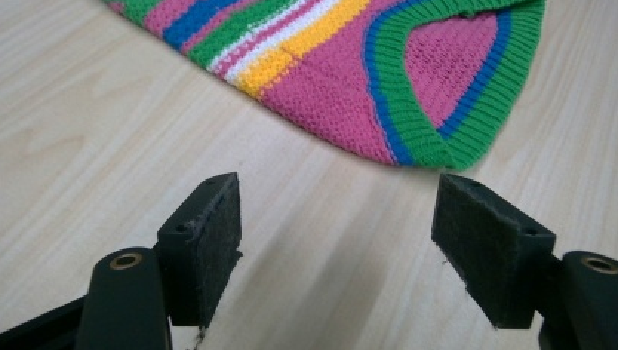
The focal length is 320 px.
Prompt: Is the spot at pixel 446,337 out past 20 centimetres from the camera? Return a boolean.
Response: false

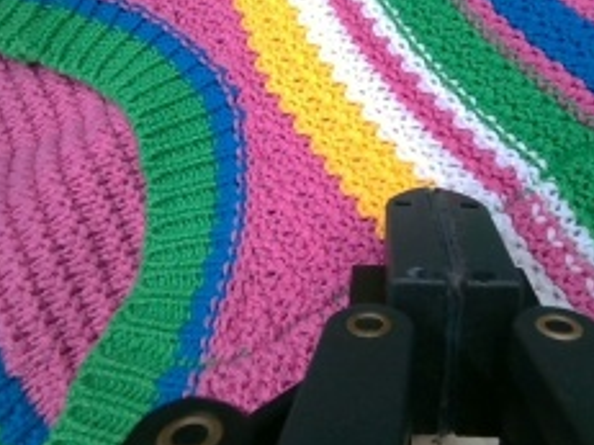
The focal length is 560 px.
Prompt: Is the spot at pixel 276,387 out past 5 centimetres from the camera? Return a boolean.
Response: true

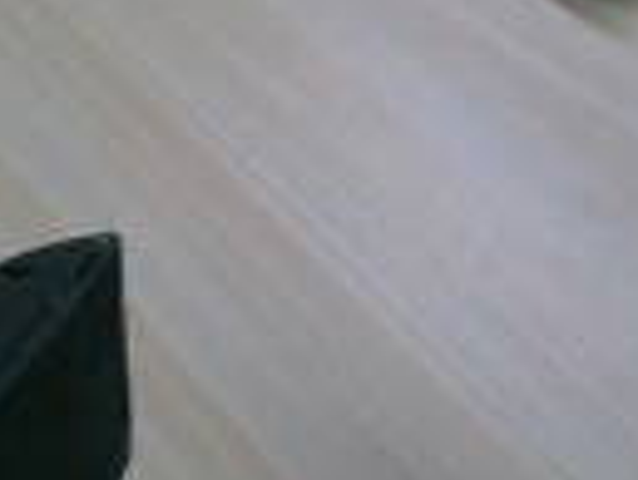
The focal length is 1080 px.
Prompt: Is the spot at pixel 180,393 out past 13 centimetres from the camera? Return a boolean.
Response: true

